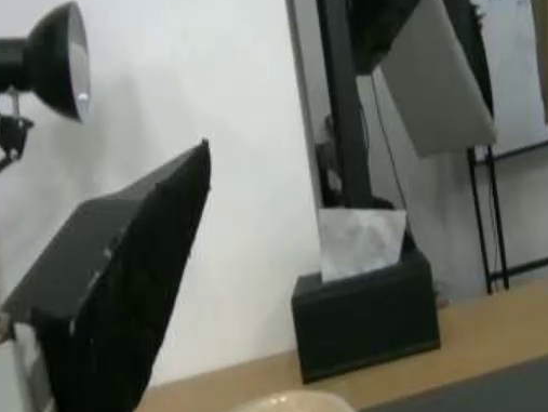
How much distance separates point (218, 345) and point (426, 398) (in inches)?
16.74

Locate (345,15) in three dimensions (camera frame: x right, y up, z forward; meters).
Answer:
(0.144, 0.284, 1.025)

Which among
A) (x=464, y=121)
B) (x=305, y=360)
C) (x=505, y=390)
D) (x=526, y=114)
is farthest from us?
(x=526, y=114)

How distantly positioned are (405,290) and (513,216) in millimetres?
2451

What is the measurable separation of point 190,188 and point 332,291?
0.624 m

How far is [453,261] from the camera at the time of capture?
296.9cm

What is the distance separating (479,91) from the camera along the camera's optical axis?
1.812m

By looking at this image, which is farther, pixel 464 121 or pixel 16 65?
pixel 464 121

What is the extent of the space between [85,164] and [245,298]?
31.5 centimetres

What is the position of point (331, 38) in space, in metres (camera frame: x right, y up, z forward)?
(0.116, 0.249, 1.025)

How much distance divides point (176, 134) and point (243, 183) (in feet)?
0.417

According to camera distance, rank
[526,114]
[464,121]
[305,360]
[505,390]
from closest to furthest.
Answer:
1. [505,390]
2. [305,360]
3. [464,121]
4. [526,114]

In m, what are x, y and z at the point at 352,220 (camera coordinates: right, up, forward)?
(0.117, -0.015, 0.756)

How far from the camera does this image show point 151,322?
0.363 feet

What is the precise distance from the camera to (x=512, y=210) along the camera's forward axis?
2850 mm

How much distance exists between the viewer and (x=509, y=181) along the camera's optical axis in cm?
284.2

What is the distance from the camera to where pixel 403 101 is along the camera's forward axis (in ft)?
6.885

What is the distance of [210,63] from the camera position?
0.909 metres

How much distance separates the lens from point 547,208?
110.40 inches

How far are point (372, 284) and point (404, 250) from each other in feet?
0.341

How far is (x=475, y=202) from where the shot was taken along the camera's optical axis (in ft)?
9.099

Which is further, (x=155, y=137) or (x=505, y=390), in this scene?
(x=155, y=137)

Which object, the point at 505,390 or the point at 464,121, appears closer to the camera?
the point at 505,390
